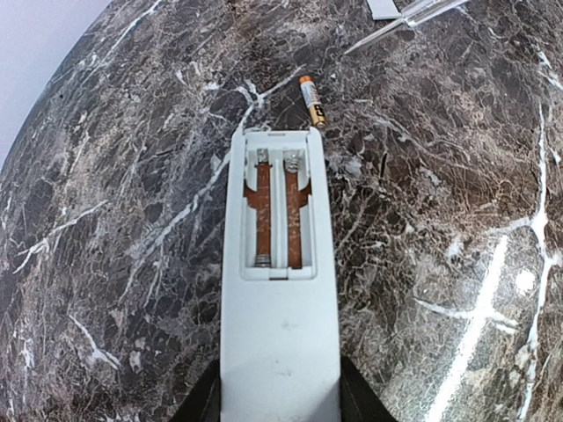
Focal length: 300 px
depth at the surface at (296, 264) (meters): 0.10
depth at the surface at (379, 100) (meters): 0.19
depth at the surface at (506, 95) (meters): 0.17
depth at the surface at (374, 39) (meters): 0.21
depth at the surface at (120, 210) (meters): 0.22
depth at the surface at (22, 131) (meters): 0.32
